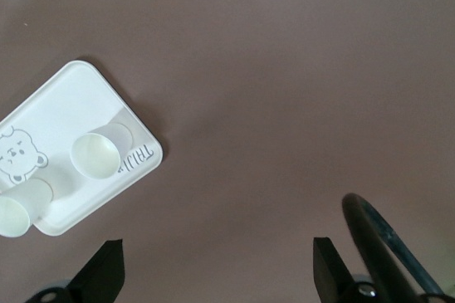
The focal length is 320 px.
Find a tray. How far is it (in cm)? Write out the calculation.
Position in the image: (75, 101)
Edge pixels: (21, 103), (107, 201)
Apparent size = √((107 - 21)² + (201 - 103)²) = 130 px
Physical size ≈ 22.3 cm
Depth = focal length × physical size / apparent size = 320 × 22.3 / 130 = 54.9 cm
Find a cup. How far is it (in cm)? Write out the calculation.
Position in the image: (9, 212)
Edge pixels: (10, 189), (29, 227)
Apparent size = √((29 - 10)² + (227 - 189)²) = 42 px
Physical size ≈ 7.0 cm
Depth = focal length × physical size / apparent size = 320 × 7.0 / 42 = 53.3 cm
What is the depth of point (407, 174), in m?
0.55
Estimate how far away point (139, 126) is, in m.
0.54
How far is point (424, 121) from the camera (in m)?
0.52
